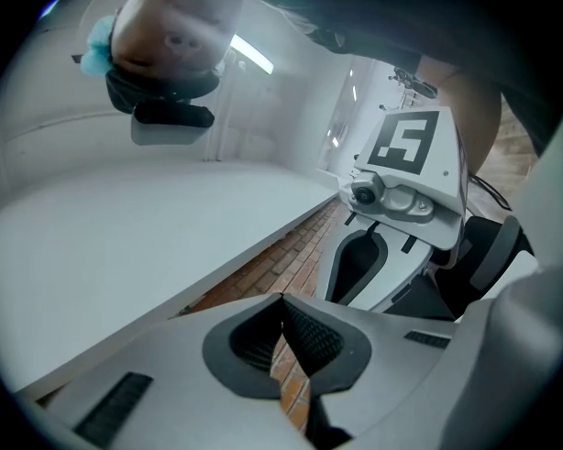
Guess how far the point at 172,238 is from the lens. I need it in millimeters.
Depth: 410 mm.

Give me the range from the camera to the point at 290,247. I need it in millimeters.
Approximately 812 mm.

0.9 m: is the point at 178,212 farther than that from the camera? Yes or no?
No.

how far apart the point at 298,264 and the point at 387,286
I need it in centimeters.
The distance is about 66.2 cm.

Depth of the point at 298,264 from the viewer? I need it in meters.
0.719 m, roughly.

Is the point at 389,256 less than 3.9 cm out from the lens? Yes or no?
No.

